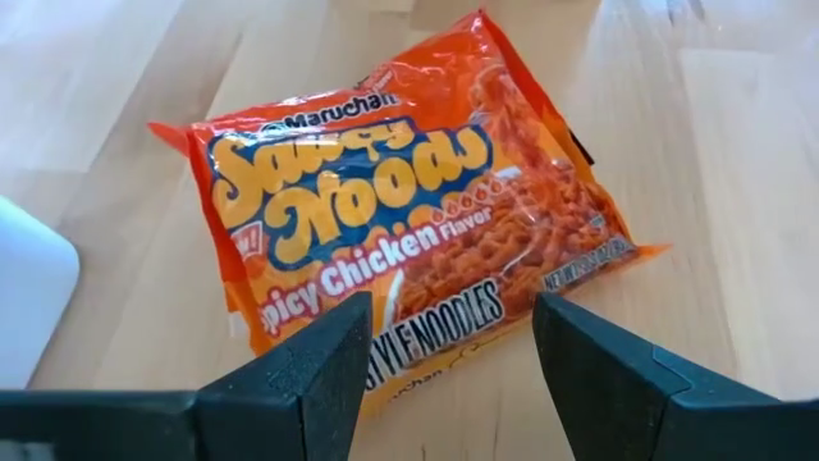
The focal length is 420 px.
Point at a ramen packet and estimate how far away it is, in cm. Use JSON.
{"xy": [402, 187], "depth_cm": 12.9}
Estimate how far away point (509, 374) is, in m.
0.151
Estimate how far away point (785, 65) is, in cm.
20.6
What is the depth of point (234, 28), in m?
0.246
